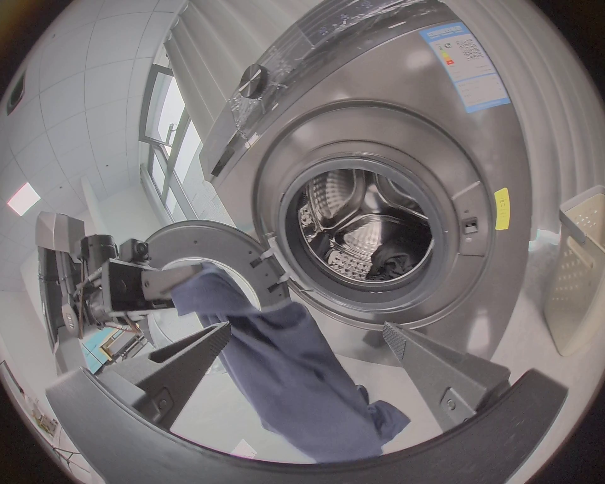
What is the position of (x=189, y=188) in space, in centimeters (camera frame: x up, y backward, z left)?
(78.1, -206.4, 167.5)

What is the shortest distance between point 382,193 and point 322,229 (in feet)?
0.921

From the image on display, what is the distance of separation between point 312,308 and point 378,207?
37.3 centimetres

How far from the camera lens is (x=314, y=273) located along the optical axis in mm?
407

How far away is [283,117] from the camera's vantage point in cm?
21.2

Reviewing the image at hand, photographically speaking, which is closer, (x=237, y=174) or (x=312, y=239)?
(x=237, y=174)

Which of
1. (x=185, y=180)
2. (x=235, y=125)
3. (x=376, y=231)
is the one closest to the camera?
(x=235, y=125)

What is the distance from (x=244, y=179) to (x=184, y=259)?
0.751ft

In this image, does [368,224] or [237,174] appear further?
[368,224]

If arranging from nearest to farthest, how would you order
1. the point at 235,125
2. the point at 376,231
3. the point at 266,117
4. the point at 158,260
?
the point at 266,117 < the point at 235,125 < the point at 158,260 < the point at 376,231

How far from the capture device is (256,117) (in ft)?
0.746

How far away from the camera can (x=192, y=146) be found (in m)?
1.558

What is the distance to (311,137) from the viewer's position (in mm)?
219

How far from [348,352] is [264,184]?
0.578m

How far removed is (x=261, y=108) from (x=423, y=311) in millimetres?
464

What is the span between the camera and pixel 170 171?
204.7 cm

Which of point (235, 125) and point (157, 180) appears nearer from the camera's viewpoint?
point (235, 125)

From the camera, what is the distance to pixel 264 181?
1.020 feet

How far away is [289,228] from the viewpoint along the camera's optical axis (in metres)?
0.362

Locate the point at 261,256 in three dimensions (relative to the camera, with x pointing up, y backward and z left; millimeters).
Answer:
(-37, -378, 97)

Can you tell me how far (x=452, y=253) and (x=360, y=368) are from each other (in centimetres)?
50.7

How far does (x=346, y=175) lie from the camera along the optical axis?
0.503 meters

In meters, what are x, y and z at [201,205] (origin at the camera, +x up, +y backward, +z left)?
(0.515, -2.072, 1.436)
